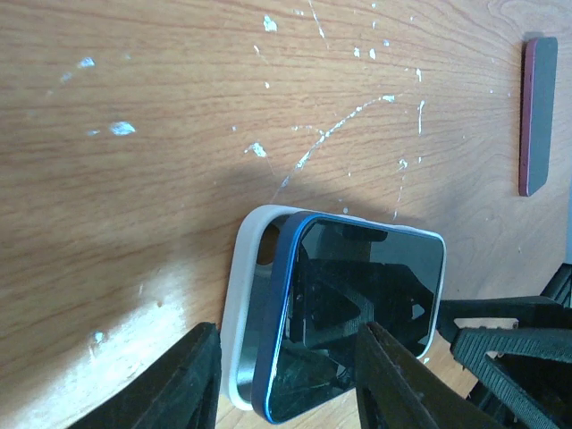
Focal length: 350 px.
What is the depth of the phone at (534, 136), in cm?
32.5
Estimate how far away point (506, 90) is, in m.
0.29
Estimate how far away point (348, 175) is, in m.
0.17
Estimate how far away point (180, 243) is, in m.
0.11
